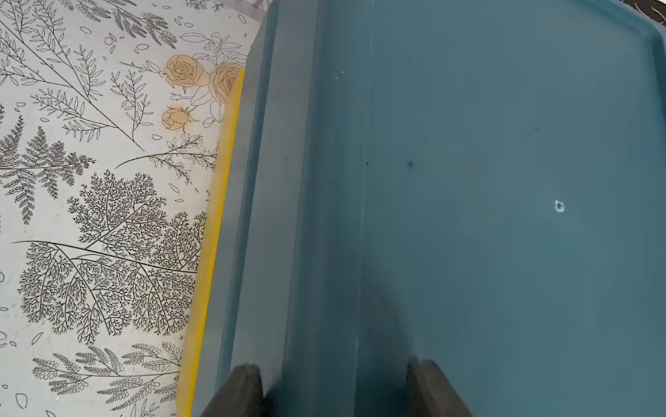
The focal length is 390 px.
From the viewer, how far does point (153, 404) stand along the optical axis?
270mm

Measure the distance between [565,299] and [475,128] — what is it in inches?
2.37

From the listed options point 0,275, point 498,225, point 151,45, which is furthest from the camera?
point 151,45

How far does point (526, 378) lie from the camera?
119mm

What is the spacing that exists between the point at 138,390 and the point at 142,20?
0.831 ft

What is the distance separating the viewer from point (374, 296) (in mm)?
100

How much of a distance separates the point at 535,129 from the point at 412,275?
7.6 cm

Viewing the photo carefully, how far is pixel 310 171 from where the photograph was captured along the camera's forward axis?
0.093 metres

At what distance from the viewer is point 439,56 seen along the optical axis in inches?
4.88

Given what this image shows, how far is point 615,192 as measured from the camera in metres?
0.154

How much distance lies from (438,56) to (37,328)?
27.6 cm

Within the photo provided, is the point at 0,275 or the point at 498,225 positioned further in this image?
the point at 0,275

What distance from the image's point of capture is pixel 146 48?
11.46 inches

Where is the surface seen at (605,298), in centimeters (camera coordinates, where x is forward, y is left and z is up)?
(14.1, -9.5, -2.8)

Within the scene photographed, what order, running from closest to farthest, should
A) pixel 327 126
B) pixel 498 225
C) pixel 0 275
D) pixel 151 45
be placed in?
pixel 327 126
pixel 498 225
pixel 0 275
pixel 151 45

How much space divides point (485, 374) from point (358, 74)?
8.4 cm

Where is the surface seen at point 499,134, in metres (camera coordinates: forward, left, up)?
(0.131, -0.057, 0.024)

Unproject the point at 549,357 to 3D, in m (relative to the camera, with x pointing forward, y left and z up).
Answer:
(0.124, -0.066, -0.041)

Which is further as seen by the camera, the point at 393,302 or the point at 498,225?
the point at 498,225

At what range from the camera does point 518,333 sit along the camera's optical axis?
4.74 inches

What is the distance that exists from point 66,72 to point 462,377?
0.304 meters

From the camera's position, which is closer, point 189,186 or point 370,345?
point 370,345

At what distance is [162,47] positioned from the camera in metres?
0.297
